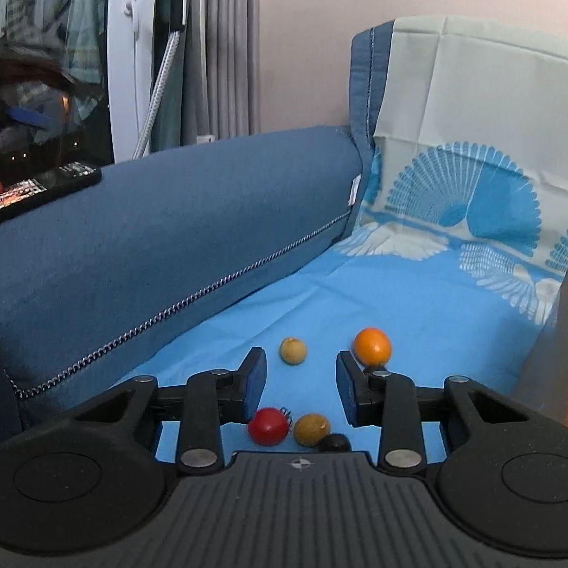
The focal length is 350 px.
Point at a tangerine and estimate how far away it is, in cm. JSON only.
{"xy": [373, 349], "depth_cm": 32.1}
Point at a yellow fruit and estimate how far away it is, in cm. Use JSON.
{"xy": [311, 426], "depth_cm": 24.8}
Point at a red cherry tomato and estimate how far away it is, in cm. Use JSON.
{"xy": [267, 428], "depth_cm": 24.4}
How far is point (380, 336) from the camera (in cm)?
32.7
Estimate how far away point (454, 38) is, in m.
0.450
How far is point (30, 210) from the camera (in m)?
0.232
